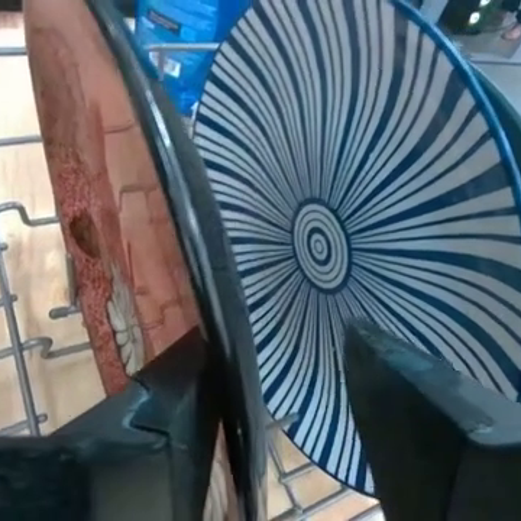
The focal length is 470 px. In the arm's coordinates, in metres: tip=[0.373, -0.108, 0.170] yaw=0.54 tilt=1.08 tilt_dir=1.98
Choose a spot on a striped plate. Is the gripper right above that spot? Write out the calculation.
Striped plate: at (363, 175)
Where the gripper would land: (193, 511)
Offset right in the picture ≈ 0.034 m
Offset up in the picture ≈ 0.080 m
Picture right, in the arm's axes = (cos(yaw), sin(yaw)) = (cos(0.54), sin(0.54)) = (0.858, 0.514)
Picture up, in the arm's axes = (-sin(yaw), cos(yaw)) = (-0.514, 0.858)
Move = offset right × picture right + offset up × picture up = 0.034 × (0.858, 0.514) + 0.080 × (-0.514, 0.858) = (-0.012, 0.086) m
New position = tip + move = (0.373, -0.108) + (-0.012, 0.086) = (0.361, -0.022) m
Distance to move = √((-0.012)² + 0.086²) = 0.087 m
Lined up (within 0.02 m)? 0.087 ≥ 0.02, so no
